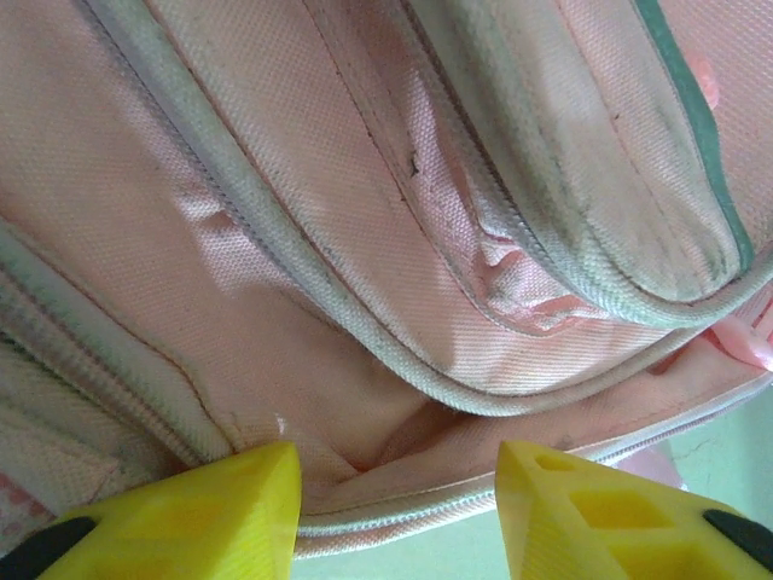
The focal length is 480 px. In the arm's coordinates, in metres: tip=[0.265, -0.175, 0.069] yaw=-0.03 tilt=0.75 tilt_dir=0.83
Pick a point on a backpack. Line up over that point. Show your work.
Backpack: pixel (393, 236)
Where the gripper would land: (368, 450)
Gap right in the image ≈ -0.006 m, ignoring height (the point only appears right of the landing spot because of the viewpoint)
Gap up in the image ≈ 0.043 m
Image right, in the arm's axes = (cos(yaw), sin(yaw)) = (cos(-0.03), sin(-0.03)) = (1.000, -0.030)
Image up, in the arm's axes = (-sin(yaw), cos(yaw)) = (0.030, 1.000)
Move = gap right * image right + gap up * image up = -0.006 * (1.000, -0.030) + 0.043 * (0.030, 1.000) = (-0.005, 0.043) m
New position = tip + move = (0.265, -0.175) + (-0.005, 0.043) = (0.260, -0.132) m
Length of the move = sqrt((-0.005)^2 + 0.043^2) = 0.043 m
Lined up before moving (within 0.02 m)? 0.043 >= 0.02, so no
